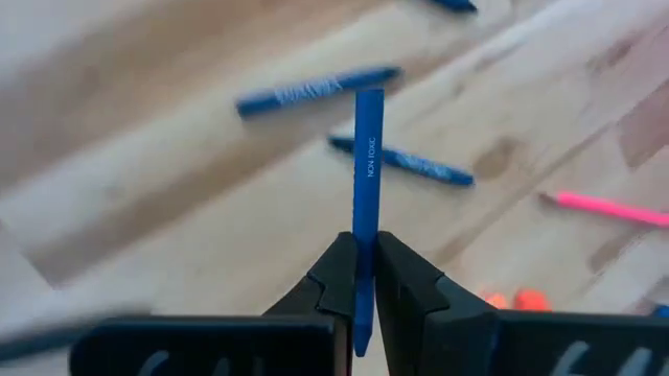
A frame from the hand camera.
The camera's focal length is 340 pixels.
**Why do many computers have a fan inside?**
The fan moves air over hot parts such as the processor to keep them from overheating.

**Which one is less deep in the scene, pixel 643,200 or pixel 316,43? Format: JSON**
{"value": "pixel 316,43"}

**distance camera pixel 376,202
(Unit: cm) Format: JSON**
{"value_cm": 9.7}

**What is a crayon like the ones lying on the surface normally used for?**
It is normally used for drawing and colouring on paper.

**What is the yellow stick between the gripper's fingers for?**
The stick is blue, not yellow.

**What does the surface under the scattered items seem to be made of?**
Wood, or a wood-look material

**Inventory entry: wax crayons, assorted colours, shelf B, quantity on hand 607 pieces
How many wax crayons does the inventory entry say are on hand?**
The entry lists 607 pieces on hand.

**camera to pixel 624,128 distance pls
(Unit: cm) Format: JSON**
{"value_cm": 23.9}

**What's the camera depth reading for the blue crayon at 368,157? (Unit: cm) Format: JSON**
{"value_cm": 9.4}

